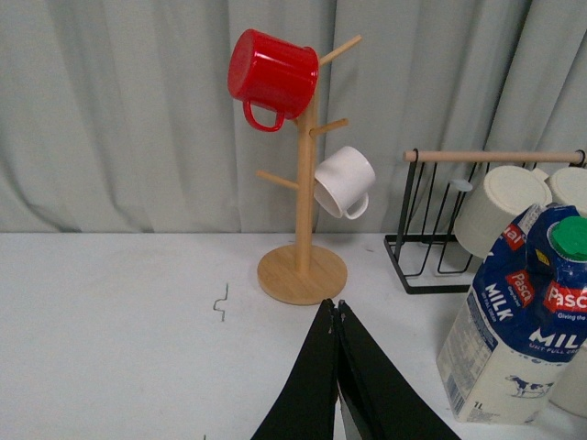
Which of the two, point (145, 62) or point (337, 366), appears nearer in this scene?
point (337, 366)

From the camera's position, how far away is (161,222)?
586mm

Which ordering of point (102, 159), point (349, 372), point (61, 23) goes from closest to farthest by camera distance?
point (349, 372)
point (61, 23)
point (102, 159)

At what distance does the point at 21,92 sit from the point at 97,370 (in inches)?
13.79

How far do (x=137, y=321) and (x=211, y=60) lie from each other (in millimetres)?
329

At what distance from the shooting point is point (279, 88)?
1.138 feet

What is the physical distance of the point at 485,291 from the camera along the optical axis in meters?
0.31

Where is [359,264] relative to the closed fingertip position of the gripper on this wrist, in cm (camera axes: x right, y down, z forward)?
(9.1, 3.6, 44.6)

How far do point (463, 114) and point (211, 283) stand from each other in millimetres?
413

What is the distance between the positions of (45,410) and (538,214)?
1.505 ft

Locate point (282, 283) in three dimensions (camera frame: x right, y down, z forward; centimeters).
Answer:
(-1.5, 7.6, 48.4)

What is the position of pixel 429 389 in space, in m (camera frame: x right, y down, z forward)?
(0.139, 0.166, 0.370)

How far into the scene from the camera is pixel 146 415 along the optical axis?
33.6 cm

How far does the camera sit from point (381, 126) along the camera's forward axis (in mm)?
495

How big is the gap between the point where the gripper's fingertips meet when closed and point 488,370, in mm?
263

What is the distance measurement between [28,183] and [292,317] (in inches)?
17.07

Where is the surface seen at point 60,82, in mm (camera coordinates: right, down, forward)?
(-281, -173, 439)

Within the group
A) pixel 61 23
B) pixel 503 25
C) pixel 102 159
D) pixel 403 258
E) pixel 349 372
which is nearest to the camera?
pixel 349 372

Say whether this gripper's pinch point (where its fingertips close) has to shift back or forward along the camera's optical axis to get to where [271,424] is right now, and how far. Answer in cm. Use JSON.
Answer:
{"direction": "back", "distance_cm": 4.2}

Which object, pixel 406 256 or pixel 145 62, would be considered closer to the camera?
pixel 145 62

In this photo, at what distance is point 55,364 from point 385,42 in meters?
0.51

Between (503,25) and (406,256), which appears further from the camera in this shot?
(406,256)

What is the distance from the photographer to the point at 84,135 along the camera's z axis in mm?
480

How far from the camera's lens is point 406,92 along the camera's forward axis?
475 mm

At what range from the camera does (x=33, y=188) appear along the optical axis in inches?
21.26

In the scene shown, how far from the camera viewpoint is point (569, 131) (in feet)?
1.68

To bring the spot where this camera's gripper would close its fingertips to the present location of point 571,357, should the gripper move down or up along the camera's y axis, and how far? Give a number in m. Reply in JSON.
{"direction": "down", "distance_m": 0.073}
